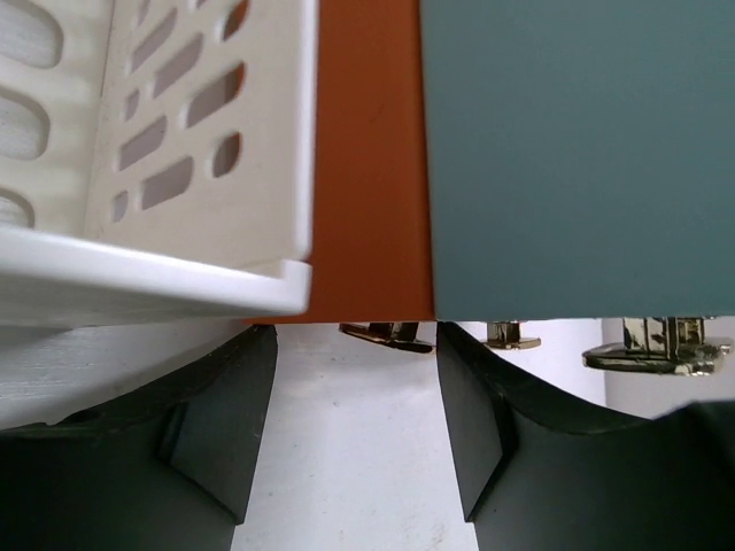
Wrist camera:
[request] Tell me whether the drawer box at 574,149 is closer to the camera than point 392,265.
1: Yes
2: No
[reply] 1
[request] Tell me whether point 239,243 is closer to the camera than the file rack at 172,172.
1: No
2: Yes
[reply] 2
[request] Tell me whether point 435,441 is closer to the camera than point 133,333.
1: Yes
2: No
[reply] 2
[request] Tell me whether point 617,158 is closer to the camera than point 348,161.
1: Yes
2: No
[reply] 1
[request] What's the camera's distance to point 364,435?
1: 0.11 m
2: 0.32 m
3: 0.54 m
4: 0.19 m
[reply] 4
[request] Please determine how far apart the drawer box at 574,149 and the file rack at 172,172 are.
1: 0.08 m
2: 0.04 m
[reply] 1
